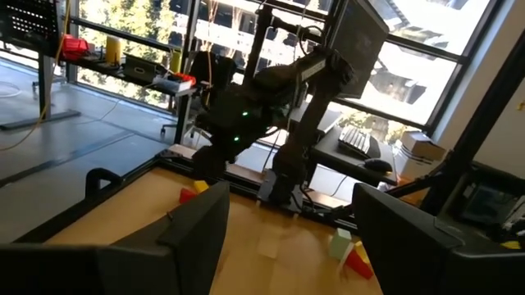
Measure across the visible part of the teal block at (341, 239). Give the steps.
Physical size ~ 7.0 cm
Opposite edges: (333, 256), (346, 230)
Size in the image = sqrt((346 - 333)**2 + (256 - 230)**2) = 29 px
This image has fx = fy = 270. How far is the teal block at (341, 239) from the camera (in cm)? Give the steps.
Depth = focal length * physical size / size in the image = 270 * 7.0 / 29 = 65.2 cm
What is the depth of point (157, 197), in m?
0.642
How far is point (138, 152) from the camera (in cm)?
272.6
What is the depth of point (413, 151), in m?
3.341
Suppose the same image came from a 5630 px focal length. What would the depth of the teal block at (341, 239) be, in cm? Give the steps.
Depth = focal length * physical size / size in the image = 5630 * 7.0 / 29 = 1359.0 cm
